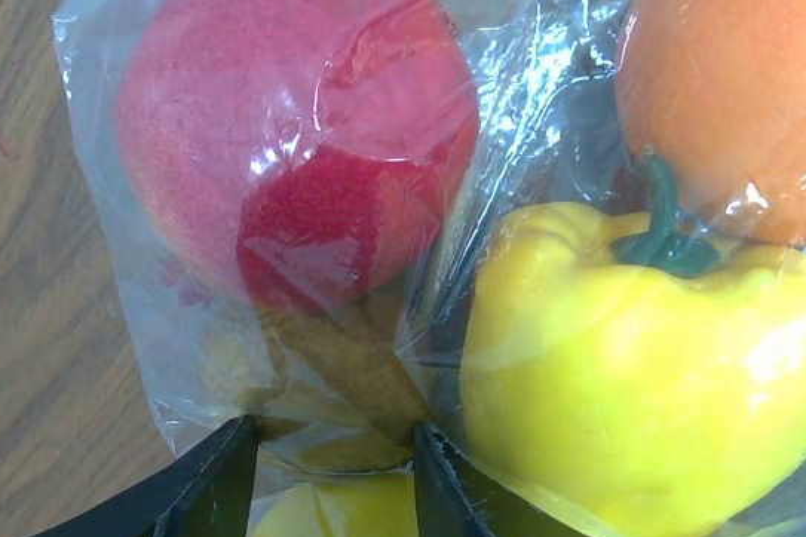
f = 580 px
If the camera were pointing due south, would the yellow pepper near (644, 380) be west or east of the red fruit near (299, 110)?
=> West
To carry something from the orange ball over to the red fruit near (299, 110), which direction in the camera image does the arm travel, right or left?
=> Left
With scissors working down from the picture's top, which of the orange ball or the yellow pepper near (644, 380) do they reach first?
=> The orange ball
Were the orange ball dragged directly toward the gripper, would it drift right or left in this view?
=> Left
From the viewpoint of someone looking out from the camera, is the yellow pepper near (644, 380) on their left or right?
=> Right
